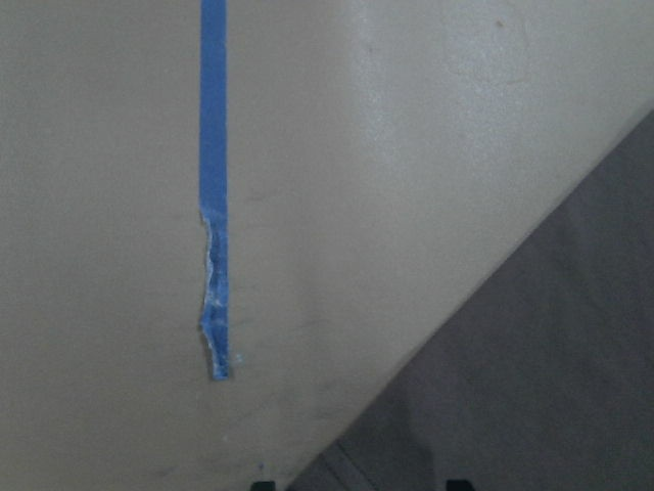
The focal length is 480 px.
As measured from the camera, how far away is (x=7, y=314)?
0.157 metres

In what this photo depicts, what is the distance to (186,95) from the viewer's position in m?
0.181

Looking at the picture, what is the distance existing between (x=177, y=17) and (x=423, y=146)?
11.0 cm

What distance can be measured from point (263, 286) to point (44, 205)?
0.267 ft

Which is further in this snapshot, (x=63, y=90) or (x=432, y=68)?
(x=432, y=68)

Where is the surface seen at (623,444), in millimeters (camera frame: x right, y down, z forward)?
(107, 71, 171)

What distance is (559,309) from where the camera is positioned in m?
0.180

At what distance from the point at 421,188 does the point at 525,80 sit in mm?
70

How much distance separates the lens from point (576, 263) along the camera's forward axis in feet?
0.609

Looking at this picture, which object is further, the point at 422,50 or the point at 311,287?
the point at 422,50

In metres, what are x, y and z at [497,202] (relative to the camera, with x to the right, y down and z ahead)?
(0.067, -0.018, 0.187)

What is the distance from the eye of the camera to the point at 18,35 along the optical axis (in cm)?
17.8

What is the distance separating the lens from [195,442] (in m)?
0.155

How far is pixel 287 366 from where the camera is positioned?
0.164 meters

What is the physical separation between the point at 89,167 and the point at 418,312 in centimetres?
13.0

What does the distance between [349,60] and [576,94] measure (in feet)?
0.324

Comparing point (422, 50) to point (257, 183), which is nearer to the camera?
point (257, 183)

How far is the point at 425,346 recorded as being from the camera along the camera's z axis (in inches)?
6.74

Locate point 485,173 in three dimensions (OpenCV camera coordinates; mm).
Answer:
(63, -30, 189)

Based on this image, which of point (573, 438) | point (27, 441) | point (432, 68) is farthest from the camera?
point (432, 68)

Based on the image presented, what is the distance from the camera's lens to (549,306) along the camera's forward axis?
18.0 centimetres

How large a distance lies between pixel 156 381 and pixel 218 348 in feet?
0.073

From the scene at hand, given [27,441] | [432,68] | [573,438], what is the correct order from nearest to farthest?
[27,441], [573,438], [432,68]
